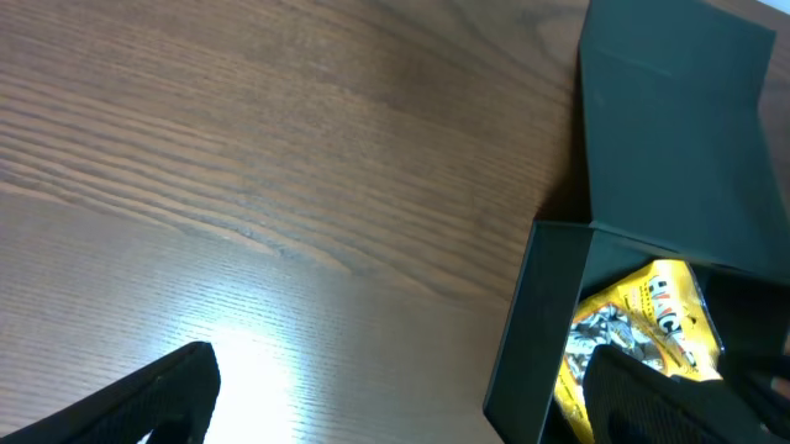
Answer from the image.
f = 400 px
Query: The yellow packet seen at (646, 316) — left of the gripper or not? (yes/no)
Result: no
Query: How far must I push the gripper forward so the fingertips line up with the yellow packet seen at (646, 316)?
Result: about 20.0 centimetres
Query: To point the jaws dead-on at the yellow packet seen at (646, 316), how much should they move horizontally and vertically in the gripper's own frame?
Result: 21.3 centimetres right, 14.9 centimetres down
